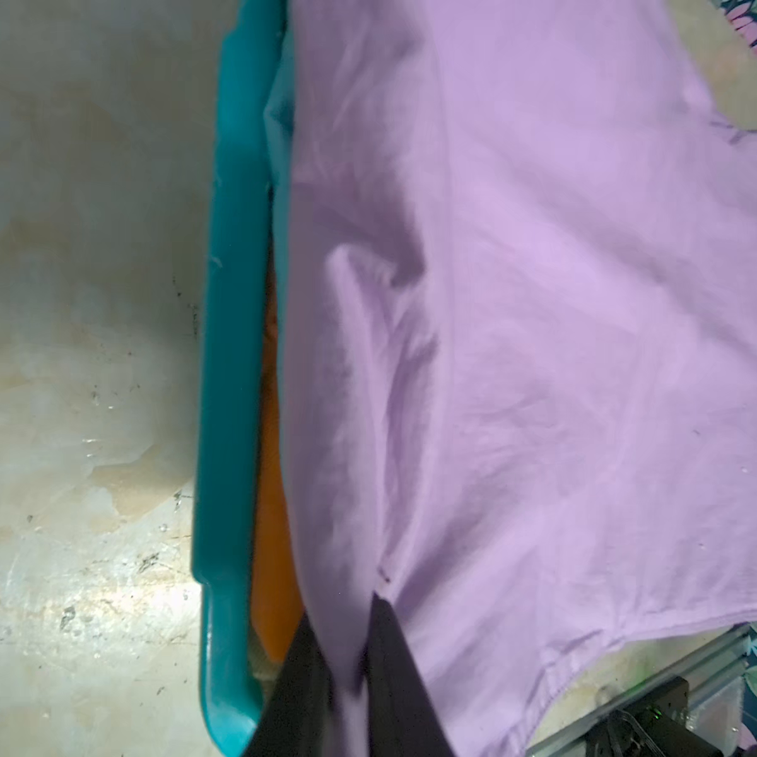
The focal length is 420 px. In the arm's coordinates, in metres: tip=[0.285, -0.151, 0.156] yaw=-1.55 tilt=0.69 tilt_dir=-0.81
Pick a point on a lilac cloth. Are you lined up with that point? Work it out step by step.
Lilac cloth: at (585, 285)
Where the gripper would land if lowered vertically: (215, 477)
Offset right in the picture ≈ 0.107 m
Offset up in the picture ≈ 0.081 m
Picture right, in the arm's axes = (cos(yaw), sin(yaw)) = (cos(-1.55), sin(-1.55)) = (0.021, -1.000)
Picture up, in the arm's axes = (-sin(yaw), cos(yaw)) = (1.000, 0.021)
Move = offset right × picture right + offset up × picture up = 0.107 × (0.021, -1.000) + 0.081 × (1.000, 0.021) = (0.083, -0.105) m
New position = tip + move = (0.285, -0.151) + (0.083, -0.105) = (0.368, -0.256) m
Distance to move = √(0.083² + (-0.105)²) = 0.134 m
Lined up (within 0.02 m)? 0.134 ≥ 0.02, so no
